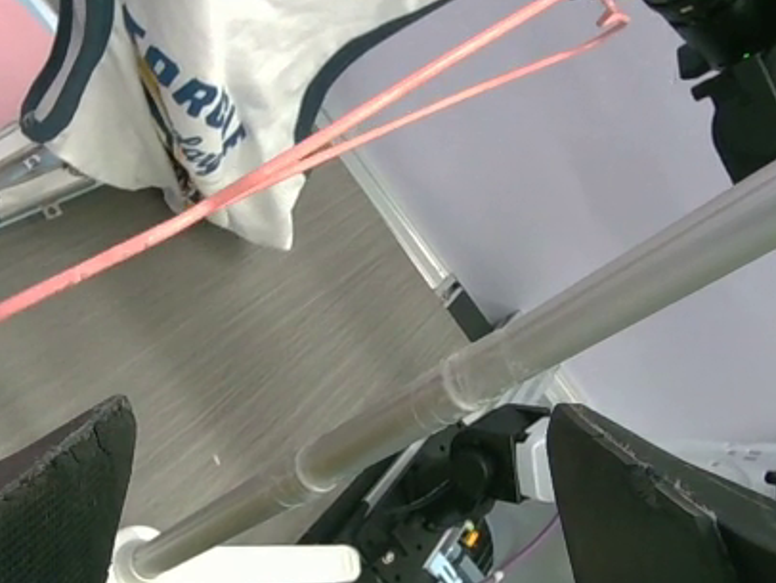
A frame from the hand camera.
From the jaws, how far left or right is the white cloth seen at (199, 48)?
left: 8.2 cm

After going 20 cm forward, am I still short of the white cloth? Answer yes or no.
yes

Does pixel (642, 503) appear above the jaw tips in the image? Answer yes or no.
no

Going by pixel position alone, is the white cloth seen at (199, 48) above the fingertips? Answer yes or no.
yes

